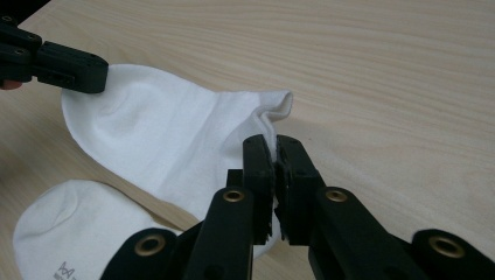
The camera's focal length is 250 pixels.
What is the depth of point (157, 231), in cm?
6.0
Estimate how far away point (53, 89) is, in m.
0.28
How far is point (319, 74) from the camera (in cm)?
21.2
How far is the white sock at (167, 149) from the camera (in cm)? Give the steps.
Real size ≈ 8.8 cm
Edge pixels: (159, 197), (180, 79)
Size in pixels = sqrt((180 - 159)^2 + (197 - 79)^2) = 120 px
Distance = focal length * real size / size in pixels = 250 * 8.8 / 120 = 18.3 cm
